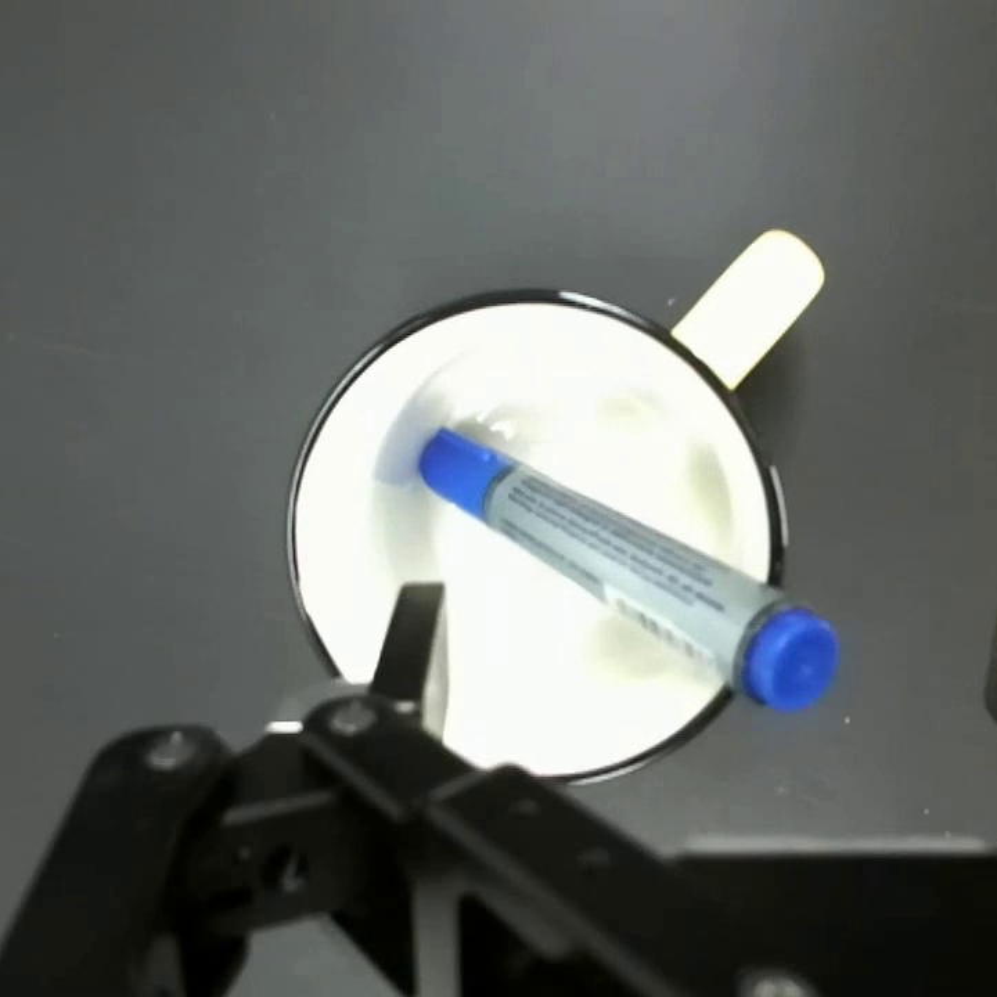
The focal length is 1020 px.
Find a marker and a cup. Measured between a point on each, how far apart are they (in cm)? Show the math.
Marker: at (699, 604), depth ≈ 17.5 cm
Cup: at (533, 369), depth ≈ 19.4 cm
Difference across the image ≈ 5.2 cm
Depth difference = 19.4 - 17.5 = 1.9 cm
Distance = √(difference across the image² + depth difference²) = √(5.2² + 1.9²) = 5.5 cm
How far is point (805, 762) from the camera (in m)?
0.275
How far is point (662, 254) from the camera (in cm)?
26.4
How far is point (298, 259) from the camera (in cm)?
27.8
